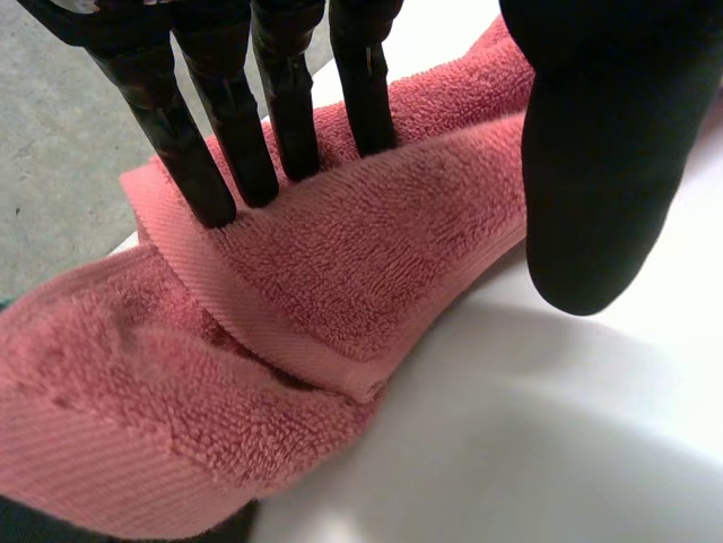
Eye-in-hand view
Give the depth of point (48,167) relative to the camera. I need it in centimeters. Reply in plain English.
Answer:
Point (48,167) has a depth from the camera of 51.1 cm.
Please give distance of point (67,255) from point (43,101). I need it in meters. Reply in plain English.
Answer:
Taking depth into account, point (67,255) and point (43,101) are 0.177 m apart.
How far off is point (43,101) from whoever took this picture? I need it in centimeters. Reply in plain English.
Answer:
Point (43,101) has a depth from the camera of 49.9 cm.
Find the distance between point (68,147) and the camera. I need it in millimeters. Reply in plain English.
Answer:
The camera sees point (68,147) at a depth of 520 mm.
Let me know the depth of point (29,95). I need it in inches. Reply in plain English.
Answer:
The camera is separated from point (29,95) by 19.3 in.
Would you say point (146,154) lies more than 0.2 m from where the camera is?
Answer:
yep
